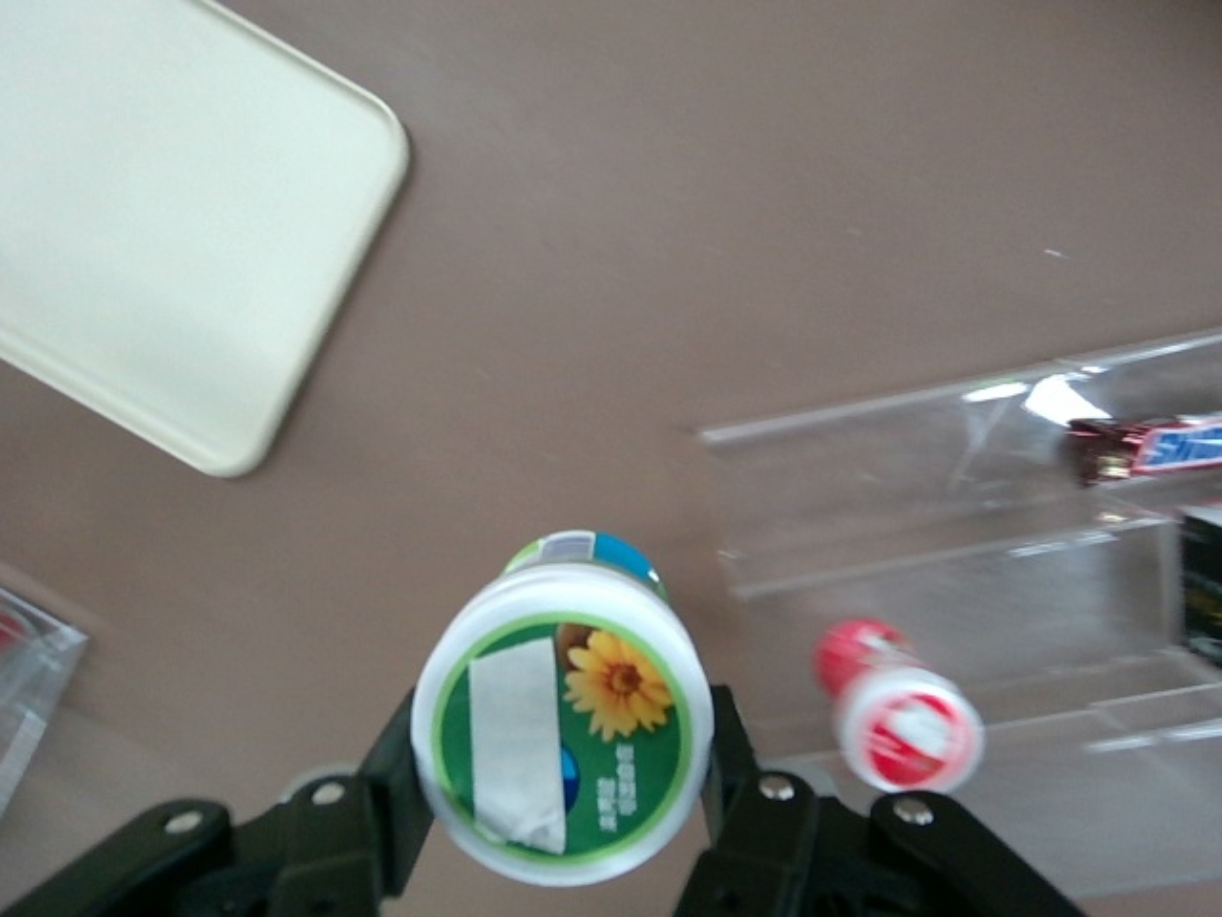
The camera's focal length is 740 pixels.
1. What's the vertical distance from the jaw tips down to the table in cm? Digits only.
32.9
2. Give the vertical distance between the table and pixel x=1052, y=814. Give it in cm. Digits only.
7.8
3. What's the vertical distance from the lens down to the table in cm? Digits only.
47.5
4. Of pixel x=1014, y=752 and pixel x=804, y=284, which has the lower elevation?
pixel x=804, y=284
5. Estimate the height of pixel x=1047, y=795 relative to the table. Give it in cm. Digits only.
7.7
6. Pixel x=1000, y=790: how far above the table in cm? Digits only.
7.3
